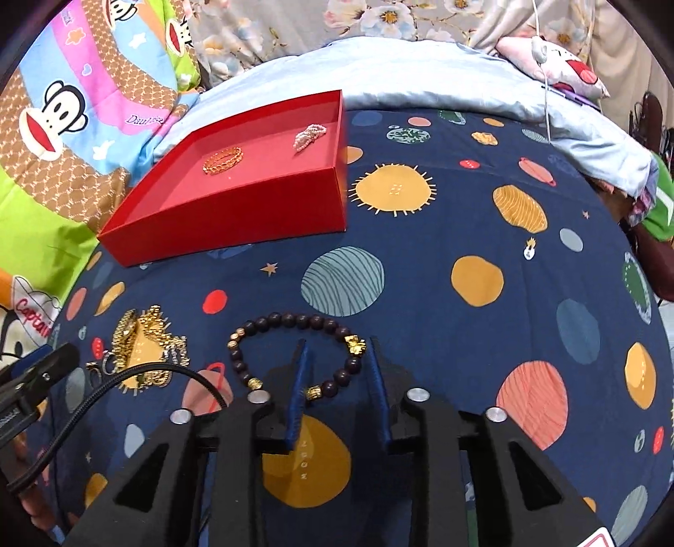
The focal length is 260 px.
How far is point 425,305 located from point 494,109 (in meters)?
0.375

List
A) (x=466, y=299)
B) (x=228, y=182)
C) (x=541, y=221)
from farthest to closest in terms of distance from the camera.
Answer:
(x=228, y=182) > (x=541, y=221) > (x=466, y=299)

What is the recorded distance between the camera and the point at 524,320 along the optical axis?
11.7 centimetres

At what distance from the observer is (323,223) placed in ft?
0.551

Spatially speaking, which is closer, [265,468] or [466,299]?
[265,468]

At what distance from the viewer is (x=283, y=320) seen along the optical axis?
0.142 metres

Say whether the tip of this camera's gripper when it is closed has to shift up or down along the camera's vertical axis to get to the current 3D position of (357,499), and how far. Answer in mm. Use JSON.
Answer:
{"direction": "down", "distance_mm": 57}

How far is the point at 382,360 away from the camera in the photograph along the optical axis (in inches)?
3.98

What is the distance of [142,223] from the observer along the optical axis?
0.159m

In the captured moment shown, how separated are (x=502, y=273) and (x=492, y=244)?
0.95 inches

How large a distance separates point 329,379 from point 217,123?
14.91 inches

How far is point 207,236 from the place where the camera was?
0.579ft

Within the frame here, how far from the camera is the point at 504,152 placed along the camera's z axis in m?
0.222

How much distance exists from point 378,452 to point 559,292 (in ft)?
0.466

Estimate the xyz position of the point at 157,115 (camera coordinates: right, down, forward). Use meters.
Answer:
(-0.434, -0.401, 0.414)

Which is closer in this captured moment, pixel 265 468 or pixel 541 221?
pixel 265 468

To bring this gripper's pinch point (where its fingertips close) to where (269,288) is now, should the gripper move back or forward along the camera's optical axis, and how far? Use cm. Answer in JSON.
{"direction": "forward", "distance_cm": 3.1}

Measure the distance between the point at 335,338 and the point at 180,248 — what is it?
0.150 meters

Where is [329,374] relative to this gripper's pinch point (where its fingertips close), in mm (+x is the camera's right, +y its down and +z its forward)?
(-5, 8, -7)

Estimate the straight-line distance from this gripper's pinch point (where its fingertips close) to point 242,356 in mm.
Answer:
55

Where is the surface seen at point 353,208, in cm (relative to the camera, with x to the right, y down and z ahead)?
(1.1, -5.6, 18.9)

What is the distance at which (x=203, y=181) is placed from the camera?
27.5 centimetres

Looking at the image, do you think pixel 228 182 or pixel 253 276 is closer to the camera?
pixel 253 276

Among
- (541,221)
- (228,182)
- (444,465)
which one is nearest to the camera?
(444,465)

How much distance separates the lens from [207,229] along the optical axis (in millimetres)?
170

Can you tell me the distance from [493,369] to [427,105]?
0.367 meters

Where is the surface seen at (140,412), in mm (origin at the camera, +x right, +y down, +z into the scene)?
(-130, 85, 119)
